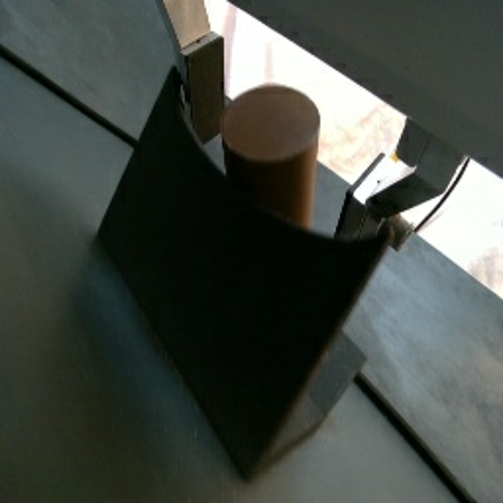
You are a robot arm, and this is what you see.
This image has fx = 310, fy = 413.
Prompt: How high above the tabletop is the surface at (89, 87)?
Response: 0.9 inches

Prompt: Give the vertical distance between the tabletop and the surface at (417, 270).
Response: 4.4 inches

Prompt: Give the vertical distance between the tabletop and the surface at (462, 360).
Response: 2.8 inches

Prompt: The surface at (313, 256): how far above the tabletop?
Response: 2.3 inches

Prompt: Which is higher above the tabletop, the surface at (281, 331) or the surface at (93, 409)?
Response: the surface at (281, 331)

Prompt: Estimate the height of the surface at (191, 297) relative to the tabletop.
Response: 0.7 inches

